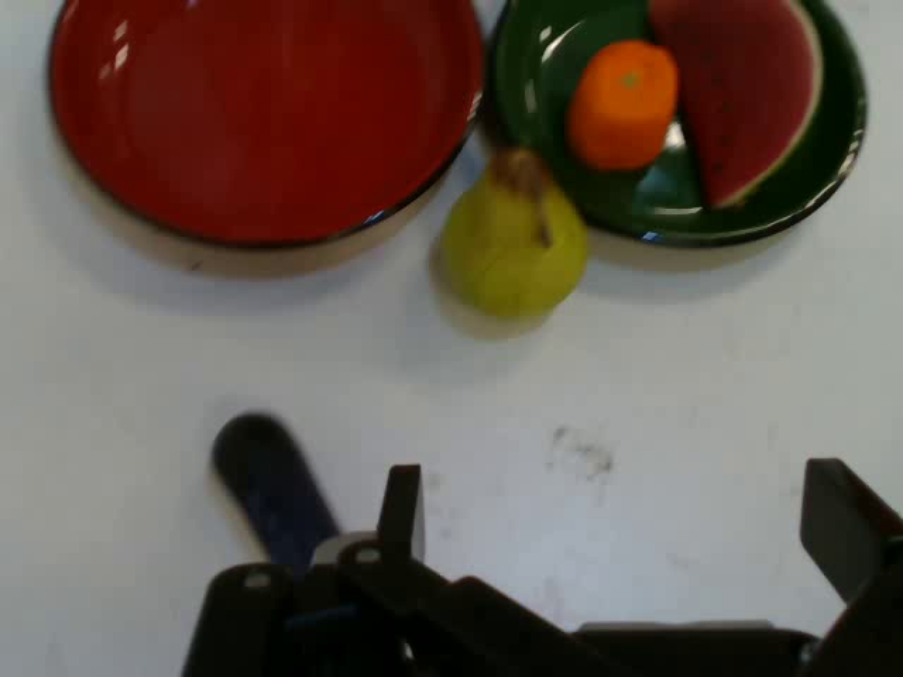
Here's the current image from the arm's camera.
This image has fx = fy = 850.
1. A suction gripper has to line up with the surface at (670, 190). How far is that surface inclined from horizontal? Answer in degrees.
1
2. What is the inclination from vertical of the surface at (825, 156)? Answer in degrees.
55
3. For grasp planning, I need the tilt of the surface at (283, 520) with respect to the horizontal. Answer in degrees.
8
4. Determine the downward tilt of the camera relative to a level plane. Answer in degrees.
69
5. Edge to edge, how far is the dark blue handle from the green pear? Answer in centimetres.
11
